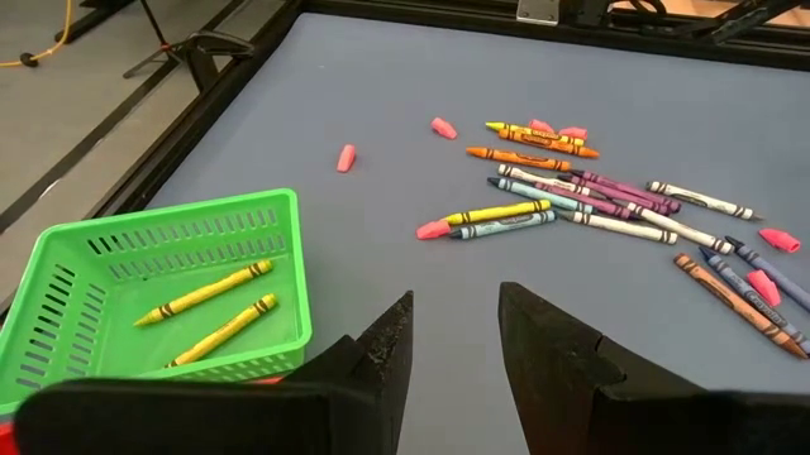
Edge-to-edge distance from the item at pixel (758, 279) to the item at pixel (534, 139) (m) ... 0.146
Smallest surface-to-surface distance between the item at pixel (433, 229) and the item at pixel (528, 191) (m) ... 0.064
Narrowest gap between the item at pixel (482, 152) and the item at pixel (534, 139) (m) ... 0.019
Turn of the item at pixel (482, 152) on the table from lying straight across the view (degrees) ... 14
